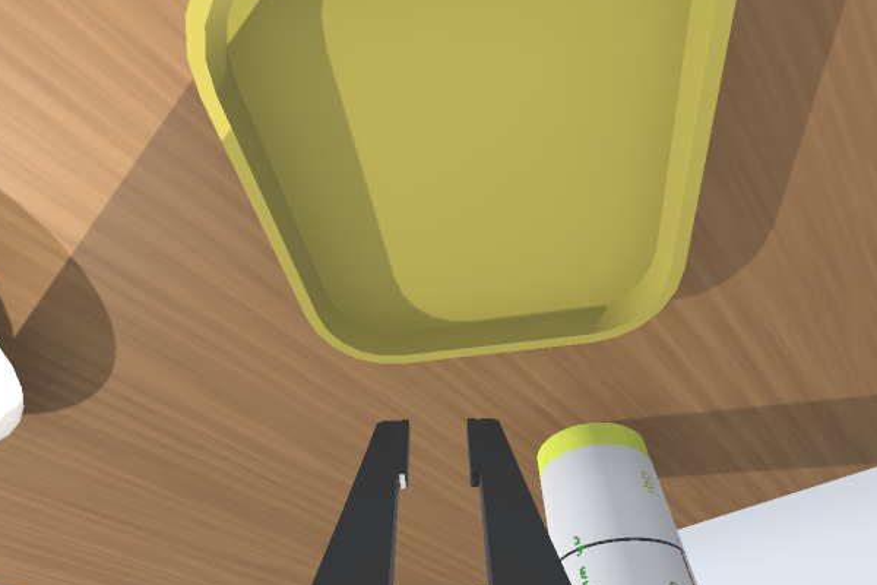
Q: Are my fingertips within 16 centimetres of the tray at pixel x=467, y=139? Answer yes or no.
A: Yes.
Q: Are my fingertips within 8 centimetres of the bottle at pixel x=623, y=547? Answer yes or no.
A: No.
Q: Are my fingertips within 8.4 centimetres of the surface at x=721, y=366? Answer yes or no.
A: No.
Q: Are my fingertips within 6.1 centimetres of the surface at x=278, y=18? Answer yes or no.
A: No.
